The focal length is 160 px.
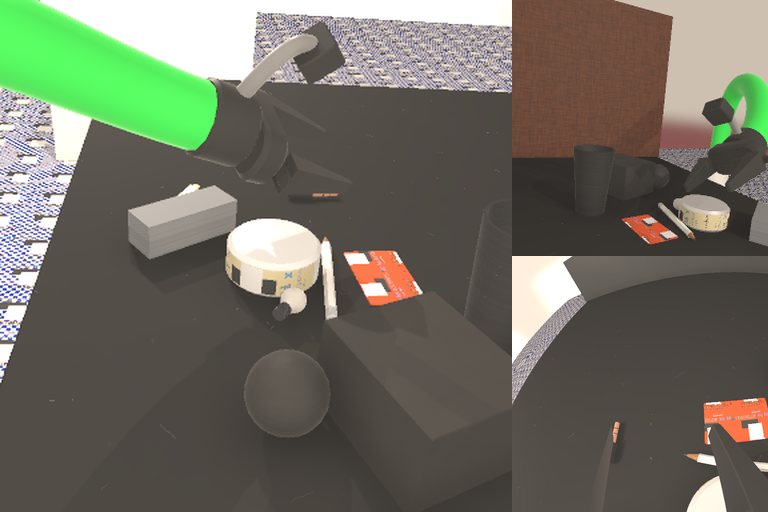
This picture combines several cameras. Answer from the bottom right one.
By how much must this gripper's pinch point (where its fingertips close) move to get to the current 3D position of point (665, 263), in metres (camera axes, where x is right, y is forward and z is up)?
(0.080, 0.372, 0.495)

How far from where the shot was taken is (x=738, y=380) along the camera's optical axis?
187mm

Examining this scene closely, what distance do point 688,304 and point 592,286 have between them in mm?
510

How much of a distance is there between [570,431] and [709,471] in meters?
0.214

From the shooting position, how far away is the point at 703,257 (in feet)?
1.346

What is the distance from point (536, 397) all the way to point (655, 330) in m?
0.329

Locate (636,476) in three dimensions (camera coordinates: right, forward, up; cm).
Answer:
(-0.5, 16.3, -10.9)

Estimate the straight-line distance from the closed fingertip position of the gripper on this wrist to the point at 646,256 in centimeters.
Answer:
63.6

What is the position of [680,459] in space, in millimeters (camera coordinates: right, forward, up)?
(45, 159, -85)

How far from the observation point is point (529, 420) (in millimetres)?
299

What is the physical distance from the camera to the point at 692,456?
0.490 feet

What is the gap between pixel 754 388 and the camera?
0.170m

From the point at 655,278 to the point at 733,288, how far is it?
328 millimetres

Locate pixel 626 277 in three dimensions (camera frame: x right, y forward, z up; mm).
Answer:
(-60, 556, 452)

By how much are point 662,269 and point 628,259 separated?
145mm

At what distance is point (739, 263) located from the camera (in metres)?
0.375

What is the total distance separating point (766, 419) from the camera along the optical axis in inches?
5.59

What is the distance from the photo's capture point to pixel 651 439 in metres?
0.185

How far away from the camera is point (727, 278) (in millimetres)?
386

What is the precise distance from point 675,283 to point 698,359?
0.388m
